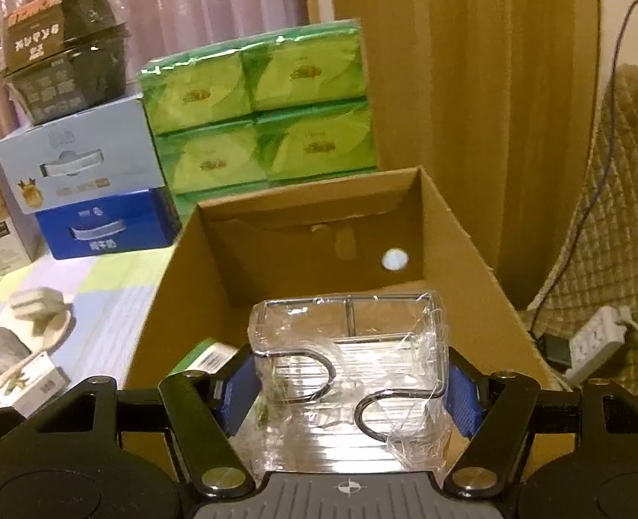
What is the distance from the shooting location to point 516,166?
0.737 meters

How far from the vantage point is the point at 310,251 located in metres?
0.403

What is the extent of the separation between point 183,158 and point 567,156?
2.301ft

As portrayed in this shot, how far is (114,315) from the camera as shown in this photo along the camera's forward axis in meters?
0.463

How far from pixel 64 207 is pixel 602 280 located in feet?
2.834

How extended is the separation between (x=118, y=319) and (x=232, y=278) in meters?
0.161

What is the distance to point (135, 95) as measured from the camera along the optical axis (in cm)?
46.8

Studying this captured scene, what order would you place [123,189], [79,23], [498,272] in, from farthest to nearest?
[498,272] → [123,189] → [79,23]

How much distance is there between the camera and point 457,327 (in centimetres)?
32.3

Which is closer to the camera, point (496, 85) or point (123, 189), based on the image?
point (123, 189)

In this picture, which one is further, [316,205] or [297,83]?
[297,83]

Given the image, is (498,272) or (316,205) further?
(498,272)

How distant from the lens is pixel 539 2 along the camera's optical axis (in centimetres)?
55.9

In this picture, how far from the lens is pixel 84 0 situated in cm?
40.5

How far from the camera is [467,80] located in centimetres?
64.1

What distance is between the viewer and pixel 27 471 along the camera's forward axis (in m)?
0.049

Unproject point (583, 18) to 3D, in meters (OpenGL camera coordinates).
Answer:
(0.468, 0.434, -0.568)

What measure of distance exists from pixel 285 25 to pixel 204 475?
1.429 metres

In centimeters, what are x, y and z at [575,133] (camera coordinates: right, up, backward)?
(49.6, 24.6, -69.9)

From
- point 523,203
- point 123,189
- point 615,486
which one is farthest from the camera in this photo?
point 523,203

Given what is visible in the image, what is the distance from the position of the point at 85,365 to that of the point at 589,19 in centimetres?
93.0

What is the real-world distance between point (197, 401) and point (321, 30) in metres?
0.420

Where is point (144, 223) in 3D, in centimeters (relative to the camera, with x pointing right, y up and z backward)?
(-23.9, 4.8, -55.0)
